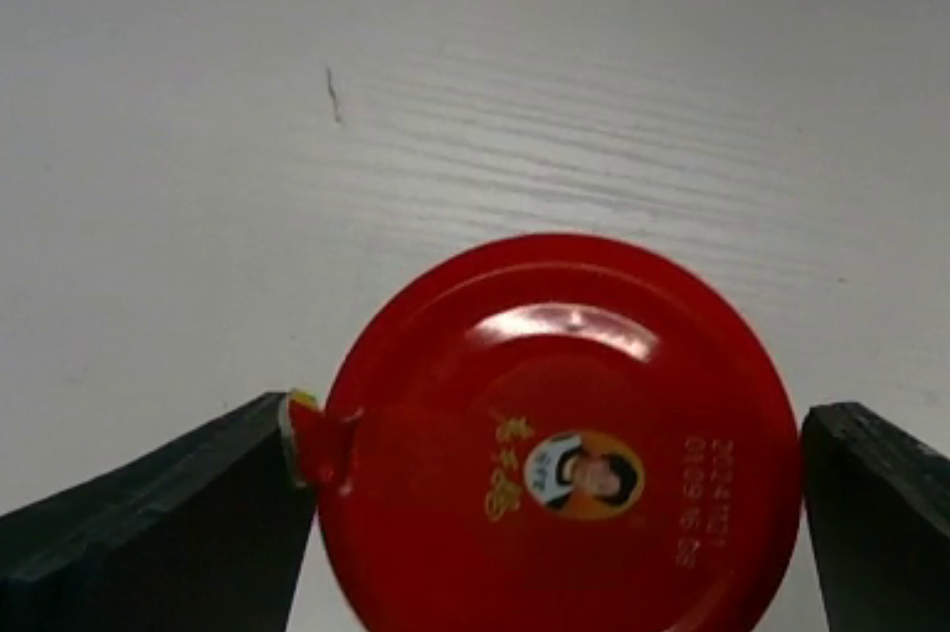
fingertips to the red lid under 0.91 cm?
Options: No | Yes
No

